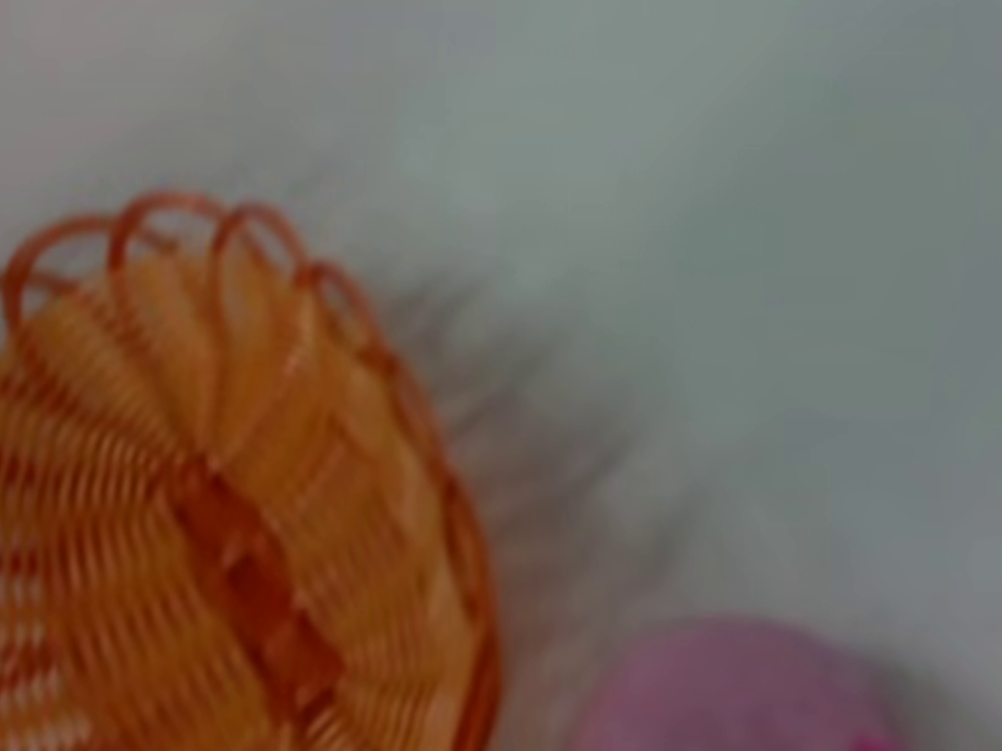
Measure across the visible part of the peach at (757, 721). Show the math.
Physical size ≈ 5.5 cm
Edges: (582, 721), (894, 721)
Size in the image = 894 − 582 = 312 px
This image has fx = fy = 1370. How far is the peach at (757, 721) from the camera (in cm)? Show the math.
Distance = focal length × physical size / size in the image = 1370 × 5.5 / 312 = 24.2 cm
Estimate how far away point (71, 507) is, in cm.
31.3
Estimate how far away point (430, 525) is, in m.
0.289
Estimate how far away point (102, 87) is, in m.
0.407
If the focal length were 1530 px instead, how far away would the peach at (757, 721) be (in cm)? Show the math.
Distance = focal length × physical size / size in the image = 1530 × 5.5 / 312 = 27.0 cm
